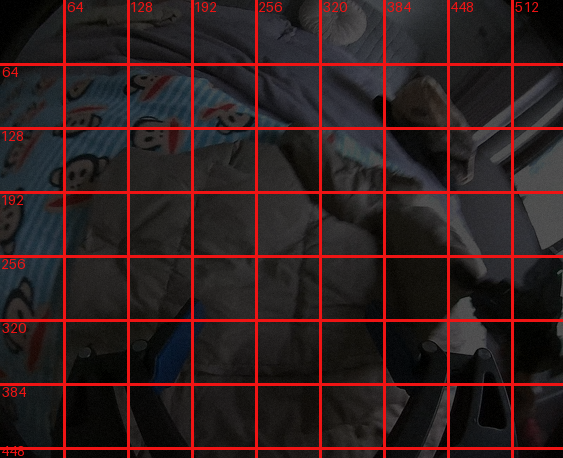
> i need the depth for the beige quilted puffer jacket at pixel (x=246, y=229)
0.168 m
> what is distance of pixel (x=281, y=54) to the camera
0.466 m
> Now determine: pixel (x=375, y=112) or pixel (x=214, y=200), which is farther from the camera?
pixel (x=375, y=112)
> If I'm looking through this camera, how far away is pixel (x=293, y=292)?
0.173 m
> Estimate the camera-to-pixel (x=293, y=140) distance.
0.241 m
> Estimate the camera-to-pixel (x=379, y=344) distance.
0.090 m
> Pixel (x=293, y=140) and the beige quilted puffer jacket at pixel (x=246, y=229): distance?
0.139 m
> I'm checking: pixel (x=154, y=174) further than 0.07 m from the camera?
yes
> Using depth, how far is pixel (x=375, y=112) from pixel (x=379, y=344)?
0.745 m
